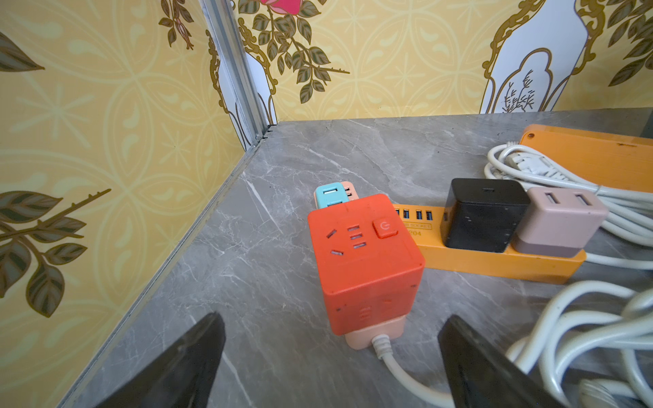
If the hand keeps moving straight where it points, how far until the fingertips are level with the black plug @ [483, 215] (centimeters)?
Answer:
~8.2 centimeters
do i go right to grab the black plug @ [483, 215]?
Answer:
yes
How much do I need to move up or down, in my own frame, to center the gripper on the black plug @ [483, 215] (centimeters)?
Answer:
up: 0.1 centimeters
